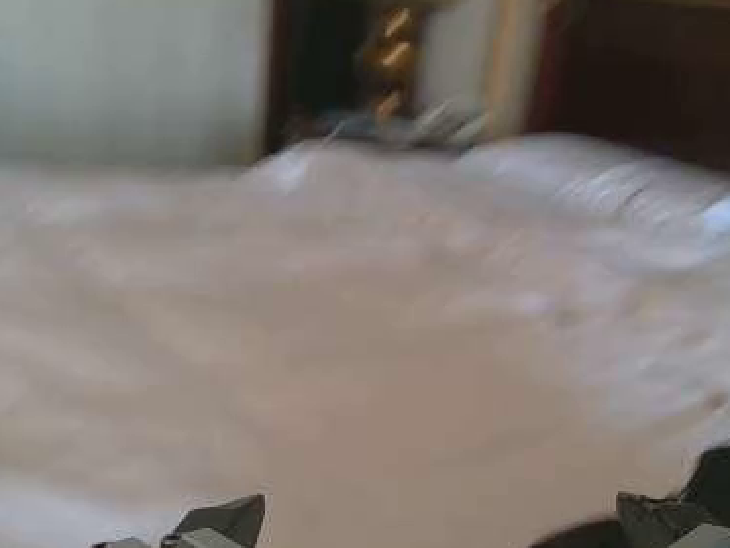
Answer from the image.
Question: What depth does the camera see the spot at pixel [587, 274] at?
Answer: Estimated at 1.159 m.

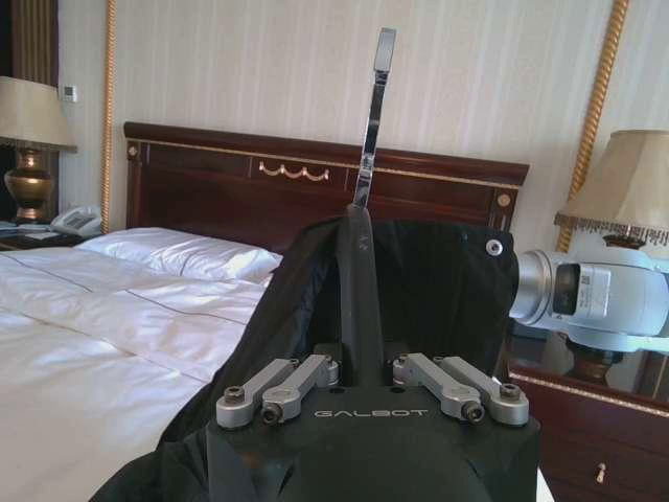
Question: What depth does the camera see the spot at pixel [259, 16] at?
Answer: Estimated at 1.887 m.

